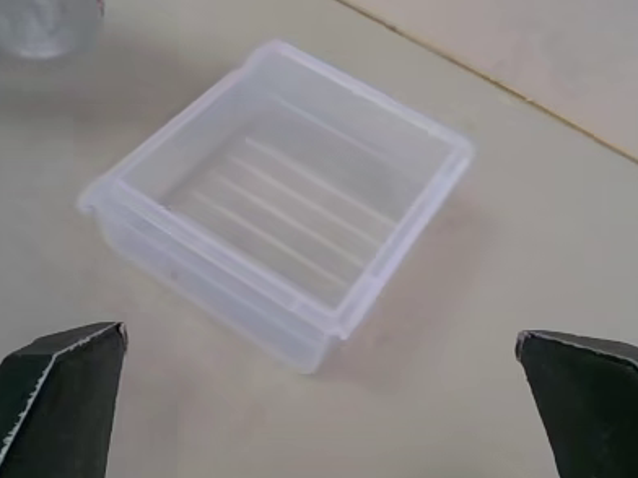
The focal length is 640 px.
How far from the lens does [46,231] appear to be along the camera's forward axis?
0.232 m

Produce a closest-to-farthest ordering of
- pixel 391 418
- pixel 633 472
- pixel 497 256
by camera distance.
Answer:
pixel 633 472 → pixel 391 418 → pixel 497 256

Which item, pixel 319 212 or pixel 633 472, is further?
pixel 319 212

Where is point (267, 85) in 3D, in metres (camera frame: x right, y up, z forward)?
(-0.022, 0.064, 0.273)

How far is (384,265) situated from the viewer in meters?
0.199

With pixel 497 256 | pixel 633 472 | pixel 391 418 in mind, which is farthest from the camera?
pixel 497 256

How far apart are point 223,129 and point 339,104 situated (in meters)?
0.051

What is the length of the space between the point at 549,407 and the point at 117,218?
0.523 feet

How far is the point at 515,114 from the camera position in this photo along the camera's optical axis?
337 millimetres

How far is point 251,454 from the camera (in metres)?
0.199

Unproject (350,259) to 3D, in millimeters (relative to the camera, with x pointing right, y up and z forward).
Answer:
(12, -8, 255)

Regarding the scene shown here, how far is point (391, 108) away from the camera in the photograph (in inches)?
9.79

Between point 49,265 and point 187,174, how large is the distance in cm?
6.8

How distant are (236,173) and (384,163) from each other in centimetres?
6.1

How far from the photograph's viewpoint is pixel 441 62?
35.0 cm

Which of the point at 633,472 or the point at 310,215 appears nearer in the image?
the point at 633,472

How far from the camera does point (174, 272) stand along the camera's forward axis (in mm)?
222

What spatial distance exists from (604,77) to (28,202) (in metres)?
0.308

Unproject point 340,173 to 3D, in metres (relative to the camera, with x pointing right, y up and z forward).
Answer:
(0.009, 0.028, 0.281)

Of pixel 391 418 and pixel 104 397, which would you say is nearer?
pixel 104 397

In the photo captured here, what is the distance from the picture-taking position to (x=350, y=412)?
21.6cm

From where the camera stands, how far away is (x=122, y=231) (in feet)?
0.726

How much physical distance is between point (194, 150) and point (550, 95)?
0.645 ft
